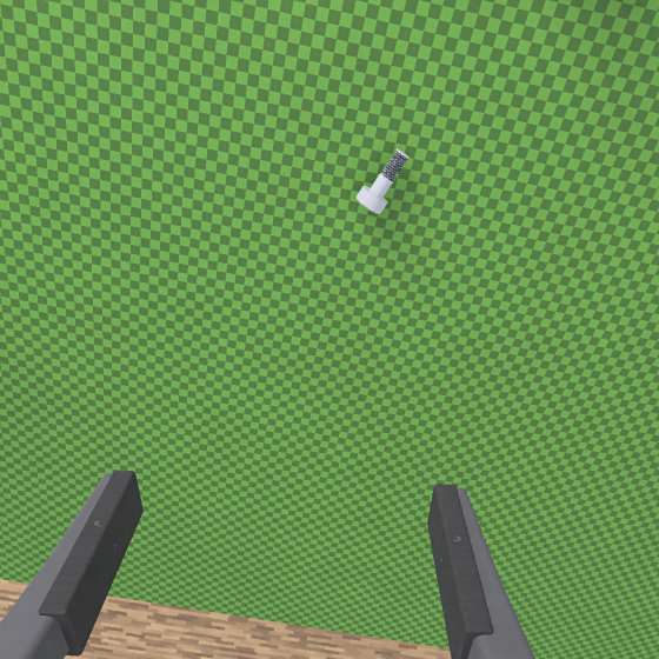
The forward offset of the bolt located at (381, 184) from the gripper's fingertips along the gripper's axis is 0.29 m.
Point (341, 88) lies roughly 0.32 m from the fingertips.
Seen from the camera, point (519, 1) lies at a depth of 0.33 m.
Before approaching the bolt located at (381, 184), the arm must first move 0.04 m right and 0.01 m up.
Measured from the fingertips, point (158, 363) is 0.38 m away.
